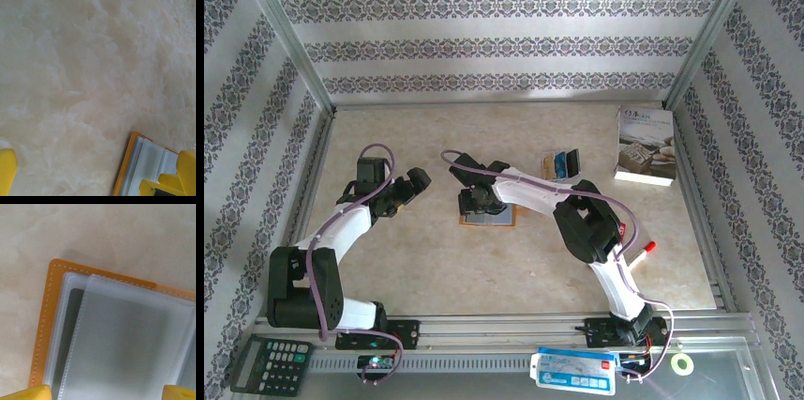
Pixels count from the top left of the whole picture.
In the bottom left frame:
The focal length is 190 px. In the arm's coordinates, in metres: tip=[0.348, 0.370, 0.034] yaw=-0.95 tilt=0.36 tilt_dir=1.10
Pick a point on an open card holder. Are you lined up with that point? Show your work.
Open card holder: pixel (42, 325)
Going straight down, the gripper lands at: (110, 382)
Error right in the image ≈ -0.044 m
Error up in the image ≈ 0.030 m
Image right, in the arm's axes = (cos(yaw), sin(yaw)) = (cos(-0.95), sin(-0.95)) = (0.582, -0.813)
Image up, in the arm's axes = (-sin(yaw), cos(yaw)) = (0.813, 0.582)
Move = error right * image right + error up * image up = -0.044 * (0.582, -0.813) + 0.030 * (0.813, 0.582) = (-0.001, 0.053) m
New position = tip + move = (0.348, 0.370) + (-0.001, 0.053) = (0.347, 0.423) m
Length of the move = sqrt((-0.001)^2 + 0.053^2) = 0.053 m
Lined up (within 0.02 m)? 0.053 >= 0.02, so no
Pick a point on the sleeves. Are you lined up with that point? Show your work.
Sleeves: pixel (130, 349)
Going straight down, the gripper lands at: (110, 382)
Error right in the image ≈ 0.010 m
Error up in the image ≈ 0.020 m
Image right, in the arm's axes = (cos(yaw), sin(yaw)) = (cos(-0.95), sin(-0.95)) = (0.582, -0.813)
Image up, in the arm's axes = (-sin(yaw), cos(yaw)) = (0.813, 0.582)
Move = error right * image right + error up * image up = 0.010 * (0.582, -0.813) + 0.020 * (0.813, 0.582) = (0.022, 0.004) m
New position = tip + move = (0.348, 0.370) + (0.022, 0.004) = (0.370, 0.374) m
Length of the move = sqrt(0.022^2 + 0.004^2) = 0.022 m
Lined up (within 0.02 m)? 0.022 >= 0.02, so no
